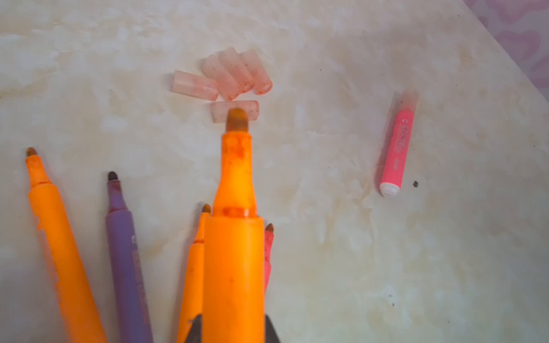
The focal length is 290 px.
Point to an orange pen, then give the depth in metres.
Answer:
[232, 265], 0.067 metres

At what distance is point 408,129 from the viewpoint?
305 millimetres

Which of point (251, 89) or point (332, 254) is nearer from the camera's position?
point (332, 254)

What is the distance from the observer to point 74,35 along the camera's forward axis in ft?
0.649

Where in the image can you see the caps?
(225,82)

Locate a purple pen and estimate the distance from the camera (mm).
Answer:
(130, 292), 145 mm

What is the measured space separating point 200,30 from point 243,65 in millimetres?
55

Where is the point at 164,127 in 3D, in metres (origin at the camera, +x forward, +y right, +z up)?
(0.203, -0.081, 0.030)

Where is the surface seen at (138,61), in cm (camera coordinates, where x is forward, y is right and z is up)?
(21.5, -10.7, 8.1)

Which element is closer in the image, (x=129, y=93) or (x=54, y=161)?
(x=54, y=161)

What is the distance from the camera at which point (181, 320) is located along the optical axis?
0.509ft

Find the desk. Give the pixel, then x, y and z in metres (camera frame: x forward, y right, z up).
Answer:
(3, 16), at (0.179, -0.193, 0.104)

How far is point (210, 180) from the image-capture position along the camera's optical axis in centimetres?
20.4

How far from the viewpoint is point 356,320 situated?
0.215 meters

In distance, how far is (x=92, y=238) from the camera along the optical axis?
156mm

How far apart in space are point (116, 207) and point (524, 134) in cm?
49.8

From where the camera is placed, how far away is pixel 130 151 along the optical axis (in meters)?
0.185

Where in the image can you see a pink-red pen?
(267, 248)

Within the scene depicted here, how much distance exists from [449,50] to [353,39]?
175 mm

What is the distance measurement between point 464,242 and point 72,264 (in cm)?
31.6

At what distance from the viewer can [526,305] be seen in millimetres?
300

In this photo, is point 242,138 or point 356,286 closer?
point 242,138

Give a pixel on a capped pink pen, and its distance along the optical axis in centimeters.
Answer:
[394,147], 29.0 centimeters
